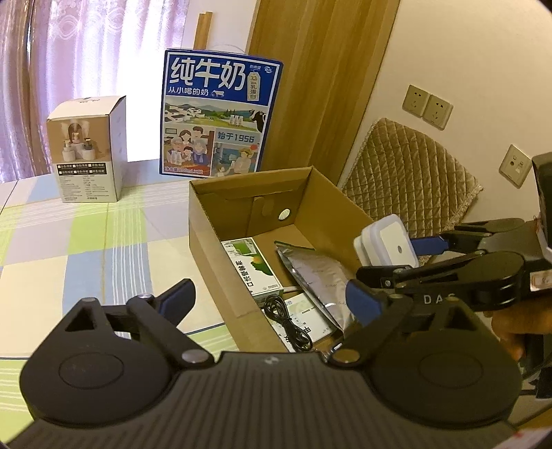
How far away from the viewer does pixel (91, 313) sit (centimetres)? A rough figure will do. 7
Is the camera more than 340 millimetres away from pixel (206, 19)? Yep
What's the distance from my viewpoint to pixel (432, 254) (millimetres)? 214
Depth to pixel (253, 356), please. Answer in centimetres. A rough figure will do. 6
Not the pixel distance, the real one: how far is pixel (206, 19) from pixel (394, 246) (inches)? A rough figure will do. 37
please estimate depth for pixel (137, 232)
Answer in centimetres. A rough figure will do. 40
